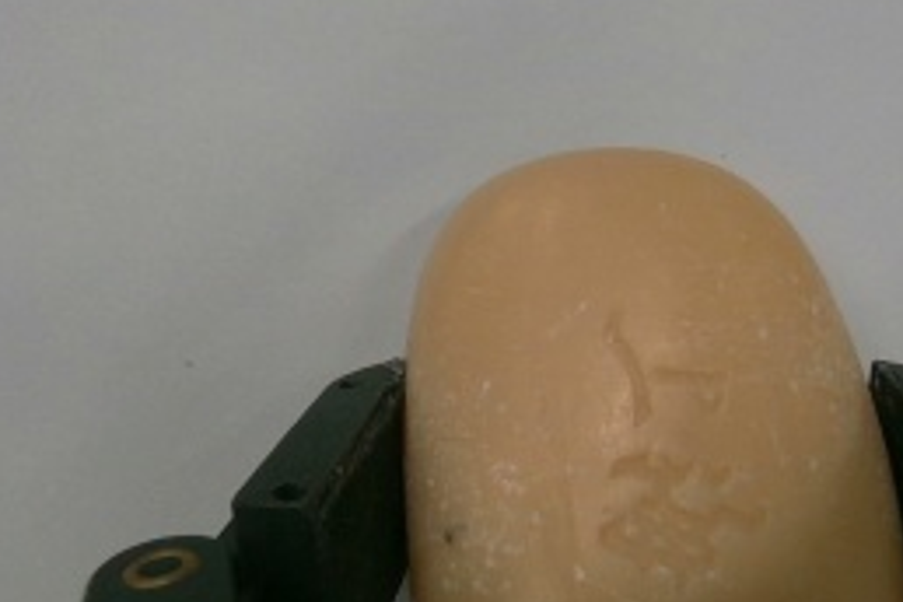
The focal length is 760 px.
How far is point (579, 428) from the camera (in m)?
0.074
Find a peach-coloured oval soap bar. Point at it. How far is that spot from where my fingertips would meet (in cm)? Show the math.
Where the fingertips would meet: at (625, 421), depth ≈ 11.4 cm
Peach-coloured oval soap bar: at (659, 586), depth ≈ 6.7 cm
Forward = object depth - fingertip depth = 6.7 - 11.4 = -4.7 cm
Right of the fingertips ≈ -0.1 cm
Down from the fingertips ≈ 1.2 cm
Total distance = sqrt(forward^2 + right^2 + down^2) = sqrt((-4.7)^2 + (-0.1)^2 + 1.2^2) = 4.9 cm
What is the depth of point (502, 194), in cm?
9.2
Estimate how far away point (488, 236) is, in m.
0.088
